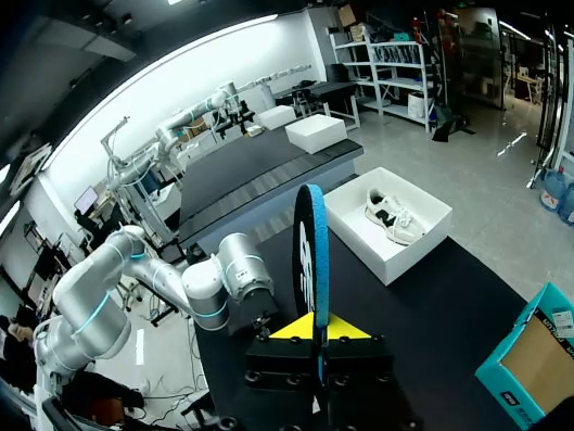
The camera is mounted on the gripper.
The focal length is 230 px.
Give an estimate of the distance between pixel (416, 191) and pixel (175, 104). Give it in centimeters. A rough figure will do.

approx 447 centimeters

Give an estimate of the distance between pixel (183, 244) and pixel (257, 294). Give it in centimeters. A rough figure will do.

approx 100 centimeters

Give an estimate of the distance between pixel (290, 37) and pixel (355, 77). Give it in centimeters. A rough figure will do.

approx 164 centimeters

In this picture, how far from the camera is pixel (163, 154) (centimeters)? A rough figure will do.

Looks like 130 centimeters.

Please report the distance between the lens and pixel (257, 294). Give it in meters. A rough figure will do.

Estimated at 0.43 meters.

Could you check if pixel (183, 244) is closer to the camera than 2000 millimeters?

Yes

